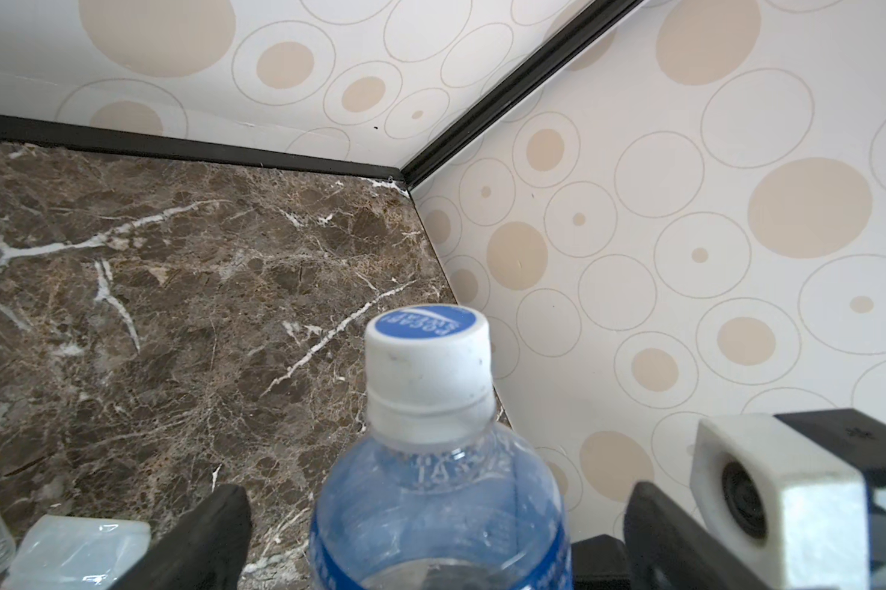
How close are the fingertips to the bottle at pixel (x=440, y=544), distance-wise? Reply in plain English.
Straight-line range from the fingertips to the bottle at pixel (x=440, y=544): 0.6 in.

